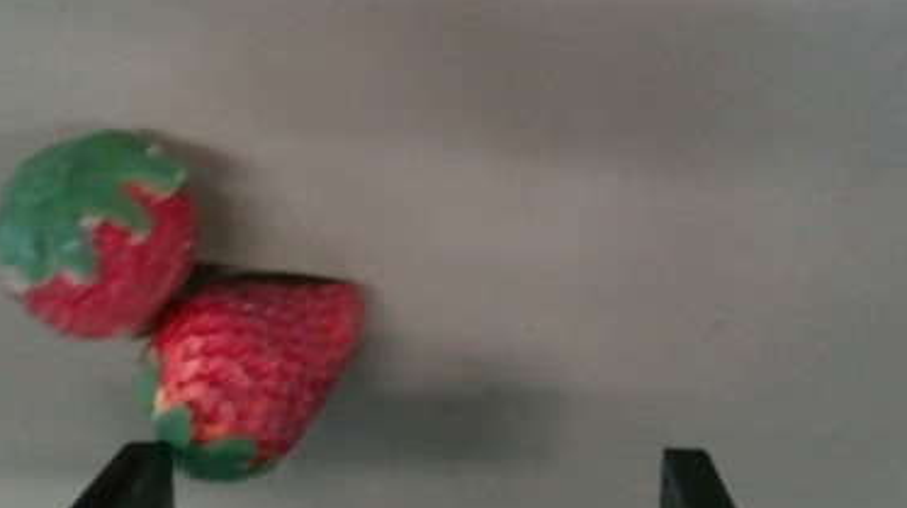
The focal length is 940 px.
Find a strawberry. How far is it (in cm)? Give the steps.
Position in the image: (88, 249)
Endpoints: (91, 134), (91, 336)
Size in pixels = 336 - 134 = 202 px
Actual size ~ 3.1 cm
Depth = focal length * actual size / size in pixels = 940 * 3.1 / 202 = 14.4 cm
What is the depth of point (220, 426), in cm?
14.6
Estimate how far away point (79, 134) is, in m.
0.158
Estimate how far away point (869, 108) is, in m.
0.161
